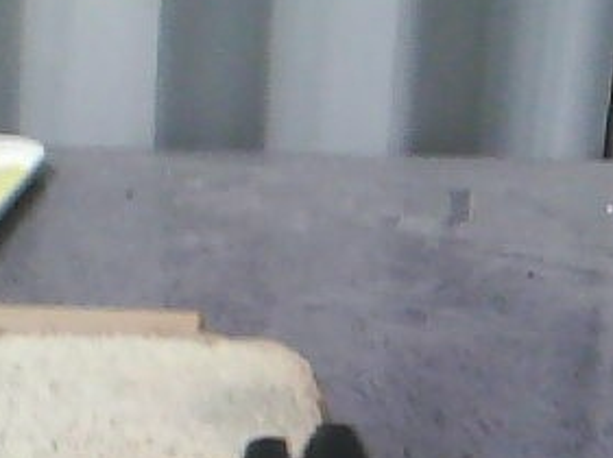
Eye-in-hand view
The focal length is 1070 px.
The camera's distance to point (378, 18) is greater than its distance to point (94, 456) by 0.477m.
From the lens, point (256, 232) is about 0.592m away.
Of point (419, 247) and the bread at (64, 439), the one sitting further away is point (419, 247).
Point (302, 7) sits 0.782m from the camera.
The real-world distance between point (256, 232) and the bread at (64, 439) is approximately 0.299m.
